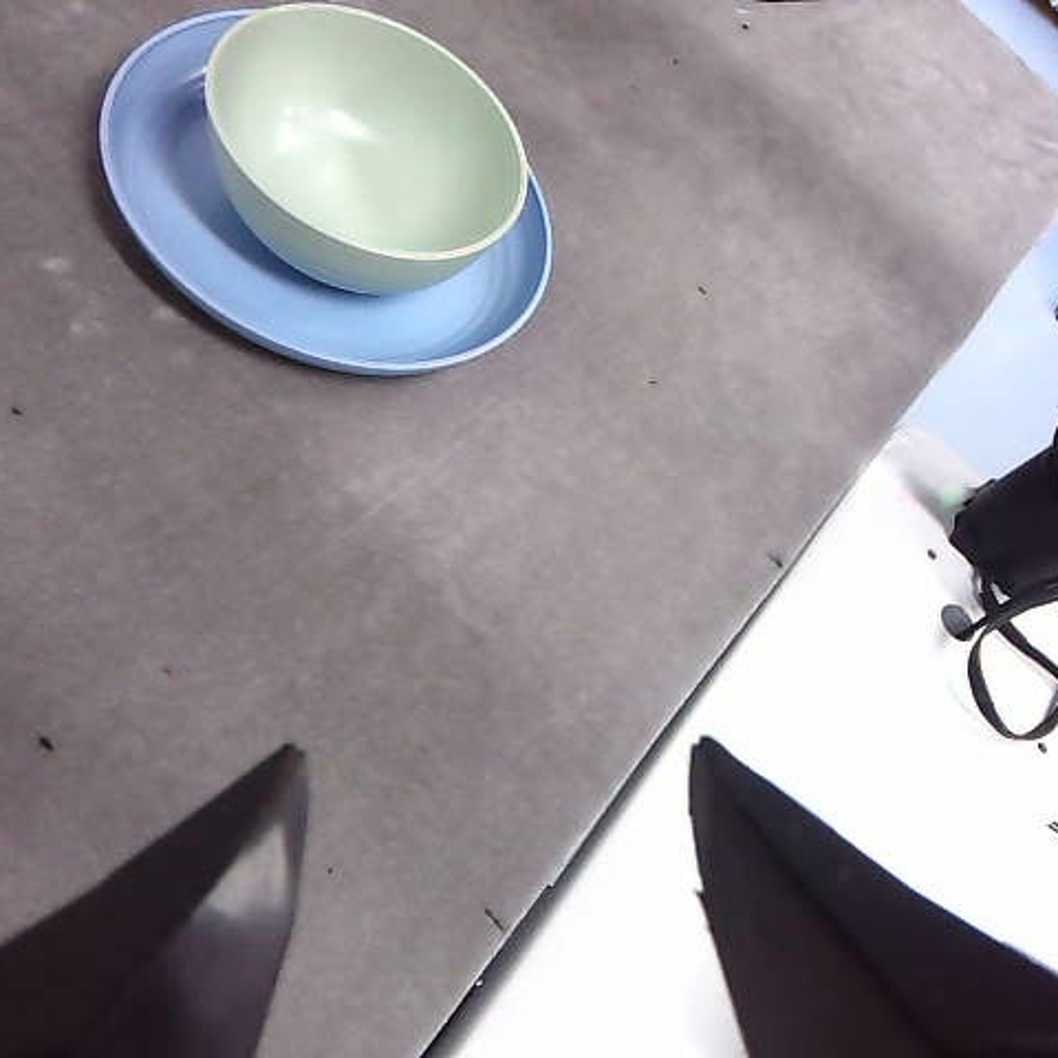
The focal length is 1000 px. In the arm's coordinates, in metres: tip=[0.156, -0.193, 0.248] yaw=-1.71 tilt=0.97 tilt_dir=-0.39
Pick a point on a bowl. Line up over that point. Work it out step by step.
Bowl: at (366, 142)
Spot straight below the gripper: (251, 1013)
Error right in the image ≈ 0.000 m
Error up in the image ≈ 0.376 m
Image right, in the arm's axes = (cos(yaw), sin(yaw)) = (cos(-1.71), sin(-1.71)) = (-0.139, -0.990)
Image up, in the arm's axes = (-sin(yaw), cos(yaw)) = (0.990, -0.139)
Move = error right × image right + error up × image up = 0.000 × (-0.139, -0.990) + 0.376 × (0.990, -0.139) = (0.372, -0.052) m
Target = tip + move = (0.156, -0.193) + (0.372, -0.052) = (0.528, -0.245) m
Length of the move = √(0.372² + (-0.052)²) = 0.376 m
Already lined up (within 0.02 m)? 0.376 ≥ 0.02, so no
